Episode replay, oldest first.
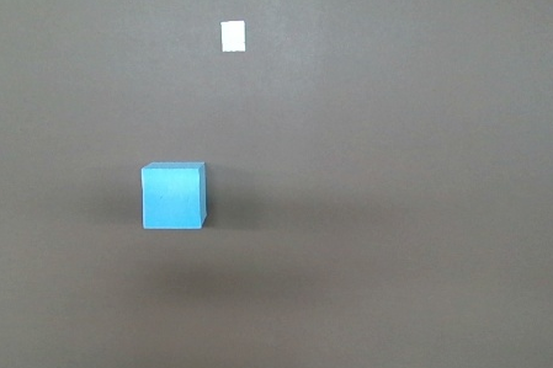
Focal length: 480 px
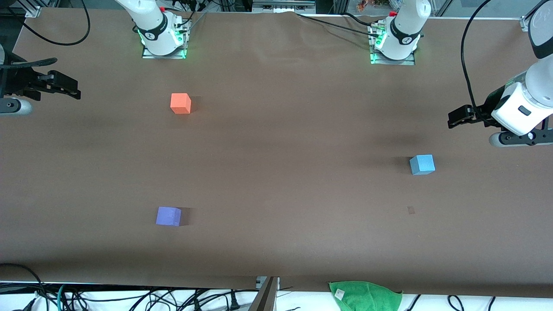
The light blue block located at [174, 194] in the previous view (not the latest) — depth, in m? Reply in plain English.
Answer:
The light blue block located at [174, 194] in the previous view (not the latest) lies at roughly 0.481 m from the camera.
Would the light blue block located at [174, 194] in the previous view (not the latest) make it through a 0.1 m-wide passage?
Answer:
Yes.
